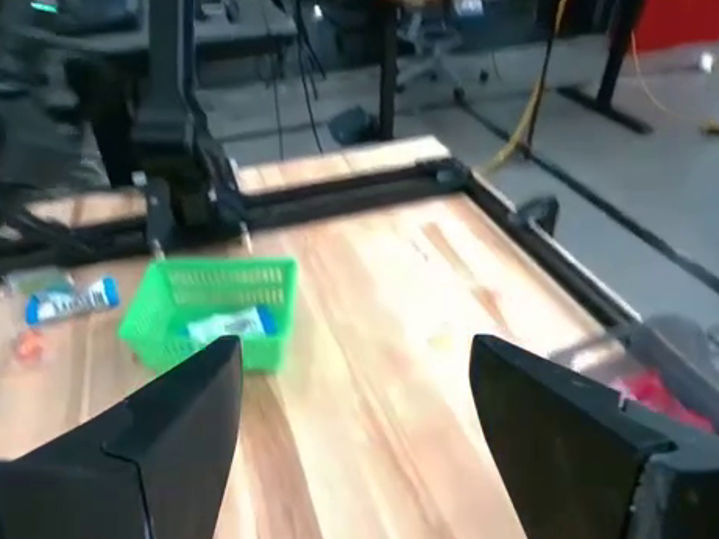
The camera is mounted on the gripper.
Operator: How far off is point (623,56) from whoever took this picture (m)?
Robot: Estimated at 3.03 m.
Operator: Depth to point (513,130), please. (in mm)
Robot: That's 2949 mm.
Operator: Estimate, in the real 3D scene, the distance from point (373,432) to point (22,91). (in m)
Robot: Just about 0.35 m.
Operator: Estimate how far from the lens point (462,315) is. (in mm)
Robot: Approximately 528 mm.
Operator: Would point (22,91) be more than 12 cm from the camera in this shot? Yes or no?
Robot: yes
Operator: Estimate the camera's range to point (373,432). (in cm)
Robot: Maybe 42 cm.
